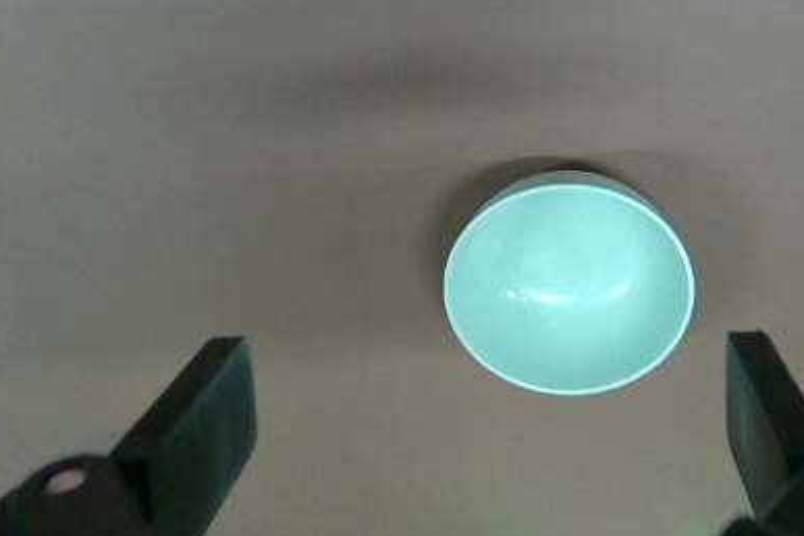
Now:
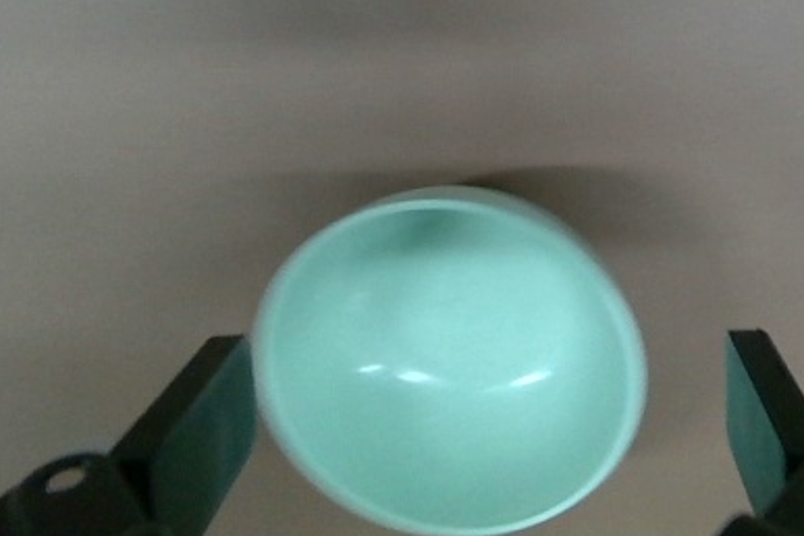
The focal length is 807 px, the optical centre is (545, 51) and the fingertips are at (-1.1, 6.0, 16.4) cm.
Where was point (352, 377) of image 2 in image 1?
[495, 300]
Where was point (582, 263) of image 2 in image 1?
[644, 212]
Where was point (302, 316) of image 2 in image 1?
[463, 266]
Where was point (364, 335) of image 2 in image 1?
[502, 273]
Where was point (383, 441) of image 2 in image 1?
[520, 339]
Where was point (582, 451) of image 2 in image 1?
[656, 334]
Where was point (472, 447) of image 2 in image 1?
[580, 338]
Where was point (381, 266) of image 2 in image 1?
[511, 227]
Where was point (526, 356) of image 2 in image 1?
[612, 276]
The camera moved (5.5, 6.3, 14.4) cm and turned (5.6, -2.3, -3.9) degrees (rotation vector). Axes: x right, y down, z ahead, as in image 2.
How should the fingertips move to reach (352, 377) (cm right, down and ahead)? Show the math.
Match in image 1: (495, 300)
Lens distortion: small
With the camera's turn undone = (495, 300) rotated by (-5.6, 2.3, 3.9) degrees = (506, 386)
Disparity in x = 506 − 352 = 154 px
Pixels from centre = 506 − 545 = -39 px
Depth = (focal length × move right − pixels from centre × move ahead) ÷ disparity = (807 × 5.5 − (-39) × 14.4) ÷ 154 = (4438.5 − (-561.6)) ÷ 154 = 5000.1 ÷ 154 = 32.5 cm
Right of the camera = (x − centre x) × depth ÷ focal length = (352 − 545) × 32.5 ÷ 807 = -7.8 cm
Down from the camera = (y − centre y) × depth ÷ focal length = (377 − 51) × 32.5 ÷ 807 = 13.1 cm
Offset = (right, down, depth) − fingertips = (-7.8, 13.1, 32.5) − (-1.1, 6.0, 16.4) = (-6.7, 7.1, 16.1) cm
If I closed now, would that point be between the fingertips? no
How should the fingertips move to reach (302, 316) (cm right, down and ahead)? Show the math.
Match in image 1: (463, 266)
Lens distortion: small
With the camera's turn undone = (463, 266) rotated by (-5.6, 2.3, 3.9) degrees = (476, 347)
Disparity in x = 476 − 302 = 174 px
Pixels from centre = 476 − 545 = -69 px
Depth = (focal length × move right − pixels from centre × move ahead) ÷ disparity = (807 × 5.5 − (-69) × 14.4) ÷ 174 = (4438.5 − (-993.6)) ÷ 174 = 5432.1 ÷ 174 = 31.2 cm
Right of the camera ≈ -9.5 cm
Down from the camera ≈ 10.4 cm
Offset = (right, down, depth) − fingertips = (-9.5, 10.4, 31.2) − (-1.1, 6.0, 16.4) = (-8.4, 4.4, 14.8) cm
If I closed now, would that point be between the fingertips? no
